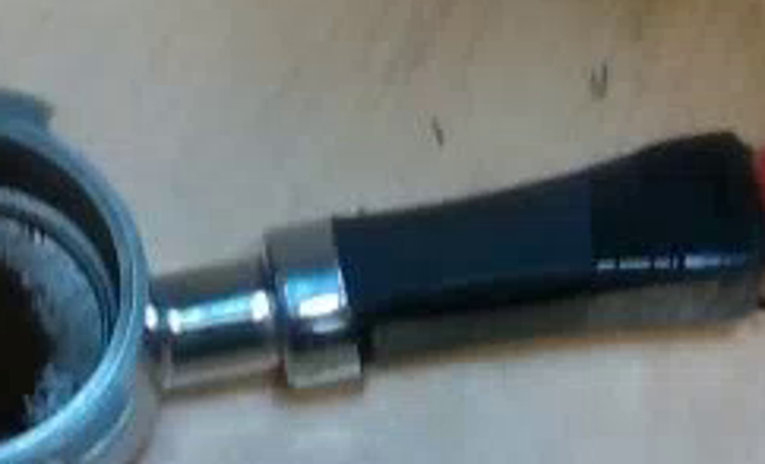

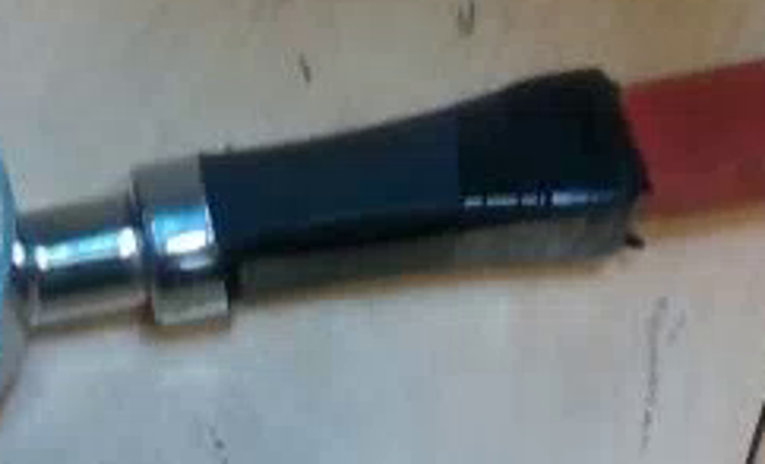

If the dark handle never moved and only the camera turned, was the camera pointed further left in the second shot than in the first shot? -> No
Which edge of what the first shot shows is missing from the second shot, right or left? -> Left
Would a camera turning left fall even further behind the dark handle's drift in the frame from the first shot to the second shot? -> No
